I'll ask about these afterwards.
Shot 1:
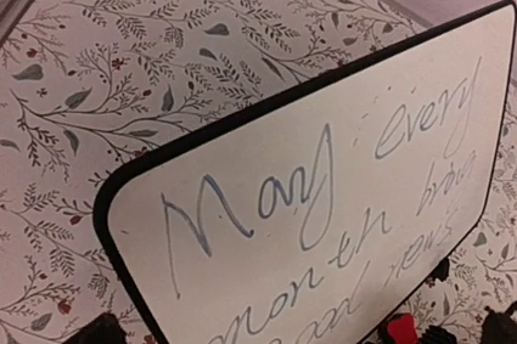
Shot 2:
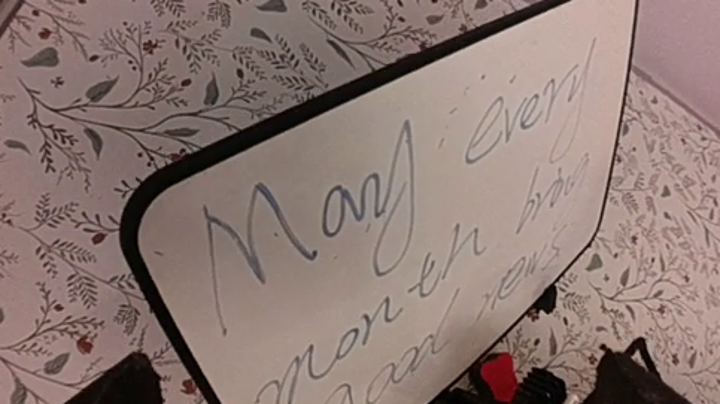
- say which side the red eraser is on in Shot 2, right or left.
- Right
